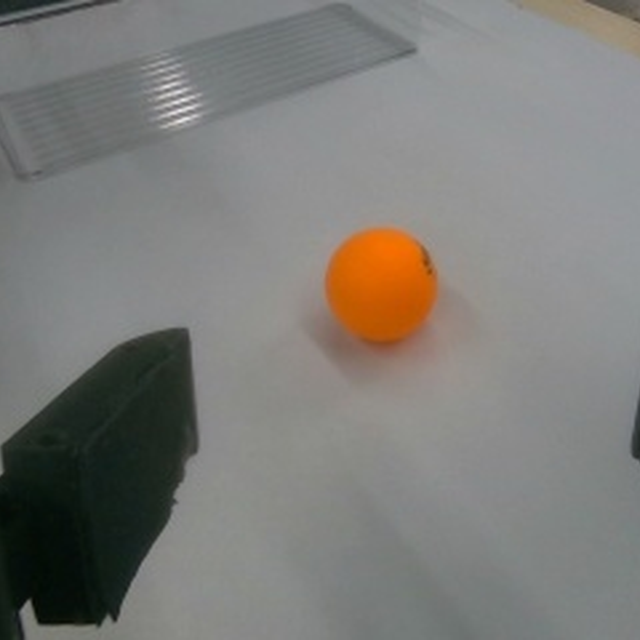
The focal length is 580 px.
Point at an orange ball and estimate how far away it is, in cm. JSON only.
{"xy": [380, 286], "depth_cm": 19.6}
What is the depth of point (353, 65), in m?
0.357
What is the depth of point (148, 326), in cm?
22.6
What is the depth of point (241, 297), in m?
0.236
